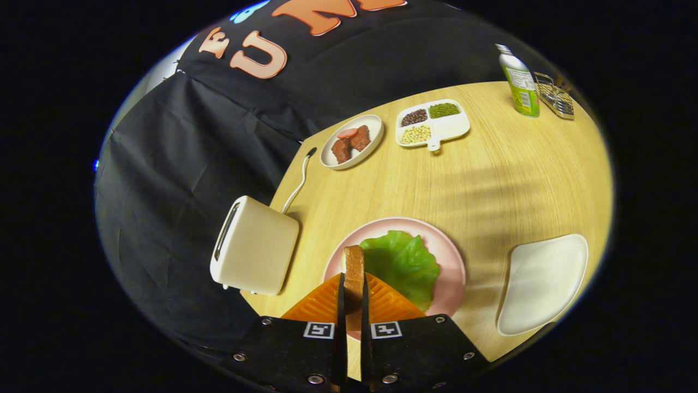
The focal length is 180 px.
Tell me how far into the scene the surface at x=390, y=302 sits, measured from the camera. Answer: 94 millimetres
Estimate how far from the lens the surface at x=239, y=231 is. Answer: 286 millimetres
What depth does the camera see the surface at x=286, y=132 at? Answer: 951 millimetres
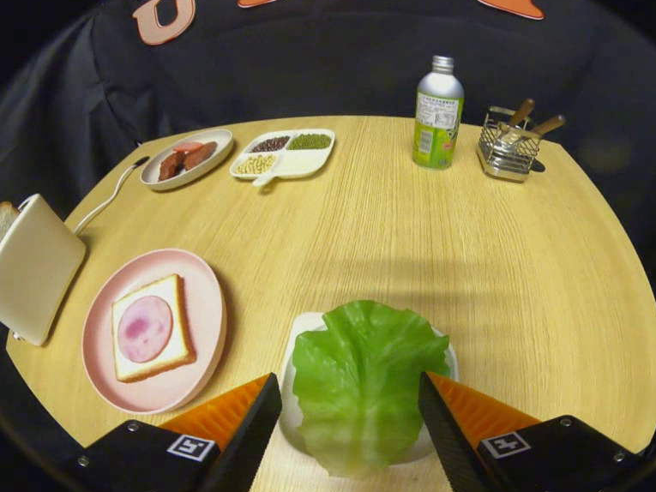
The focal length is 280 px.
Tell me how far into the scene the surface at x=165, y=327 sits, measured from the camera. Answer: 229 millimetres
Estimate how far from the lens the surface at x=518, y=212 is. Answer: 307 millimetres
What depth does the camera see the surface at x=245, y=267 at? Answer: 304 millimetres
